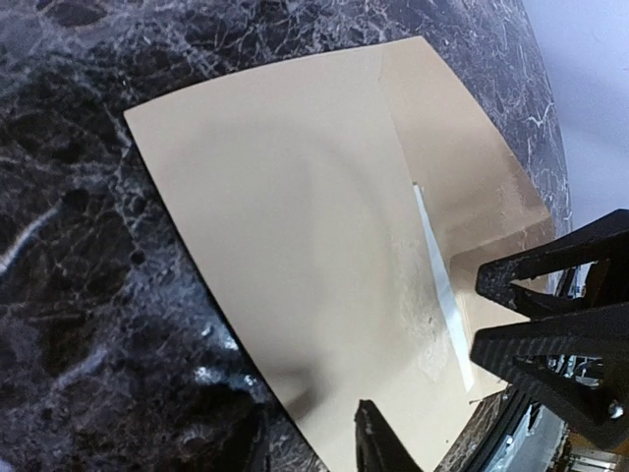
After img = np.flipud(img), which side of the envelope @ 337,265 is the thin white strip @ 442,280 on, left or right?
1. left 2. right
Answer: 2.
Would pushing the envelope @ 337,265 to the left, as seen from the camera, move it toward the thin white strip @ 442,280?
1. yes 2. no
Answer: 2.
